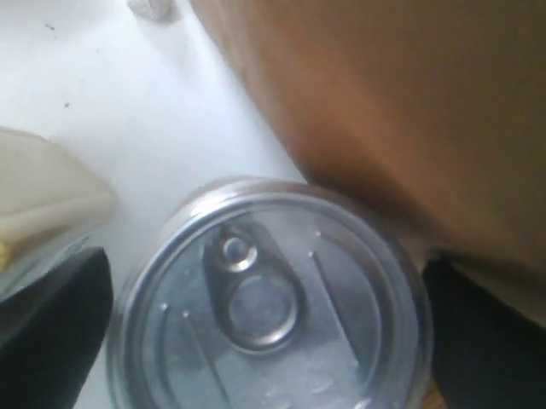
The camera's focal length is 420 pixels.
**Question:** from the fingertips, is the silver pull-tab lid at (273,298) under 1.5 centimeters away
True or false?
**Answer:** false

